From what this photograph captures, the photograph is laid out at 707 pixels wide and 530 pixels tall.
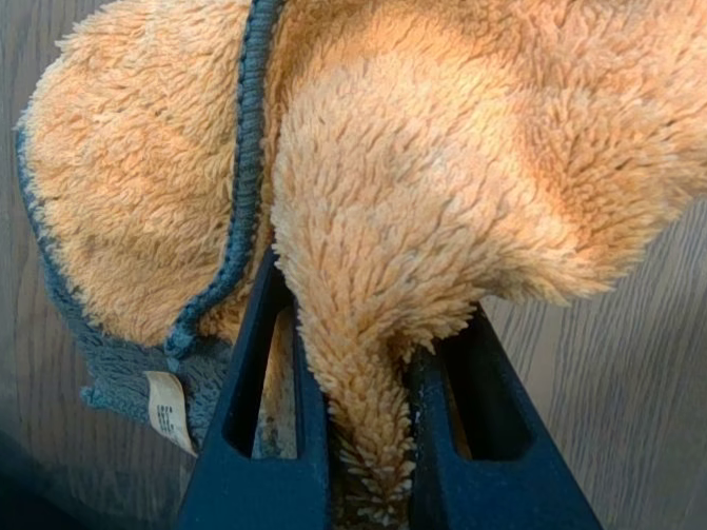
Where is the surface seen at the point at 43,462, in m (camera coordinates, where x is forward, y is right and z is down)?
(0.515, -0.245, 0.156)

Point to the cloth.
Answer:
[466,102]

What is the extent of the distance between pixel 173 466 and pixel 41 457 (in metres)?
0.105

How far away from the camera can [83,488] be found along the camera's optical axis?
1.709ft

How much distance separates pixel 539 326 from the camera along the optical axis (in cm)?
48.3

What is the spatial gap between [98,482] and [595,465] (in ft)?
1.253

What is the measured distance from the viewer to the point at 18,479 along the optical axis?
51.8 centimetres

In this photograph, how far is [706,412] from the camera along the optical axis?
0.511 metres

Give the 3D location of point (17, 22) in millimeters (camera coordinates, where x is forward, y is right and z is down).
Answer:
(423, -218, -157)

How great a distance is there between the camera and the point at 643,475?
1.717 ft

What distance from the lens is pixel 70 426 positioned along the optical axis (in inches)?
19.93

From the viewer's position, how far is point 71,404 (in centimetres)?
50.2

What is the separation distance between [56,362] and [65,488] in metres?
0.109

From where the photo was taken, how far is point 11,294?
476 mm

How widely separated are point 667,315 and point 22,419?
1.572 ft
